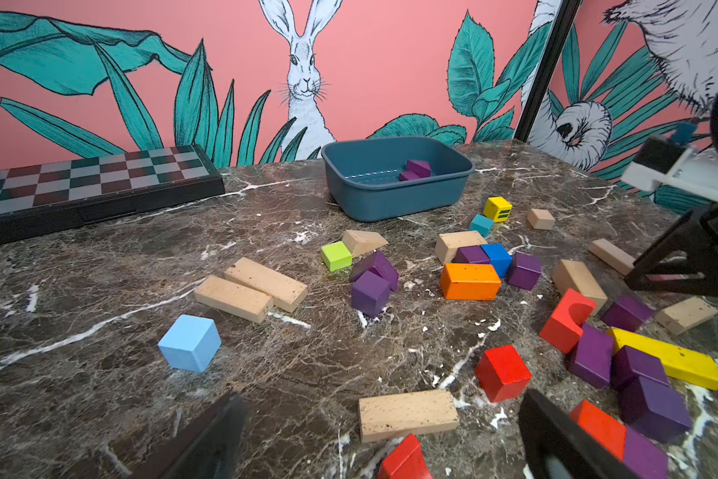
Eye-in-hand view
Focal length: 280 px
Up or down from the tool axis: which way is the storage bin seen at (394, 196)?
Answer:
Go down.
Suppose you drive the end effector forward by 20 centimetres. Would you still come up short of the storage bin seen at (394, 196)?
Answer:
Yes.
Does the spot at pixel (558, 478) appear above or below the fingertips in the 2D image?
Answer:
The spot at pixel (558, 478) appears below the fingertips in the 2D image.
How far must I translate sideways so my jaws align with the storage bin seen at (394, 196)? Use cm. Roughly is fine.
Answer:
Maybe 2 centimetres to the right.
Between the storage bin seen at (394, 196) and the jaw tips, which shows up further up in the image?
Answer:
In the image, the storage bin seen at (394, 196) appears further up.
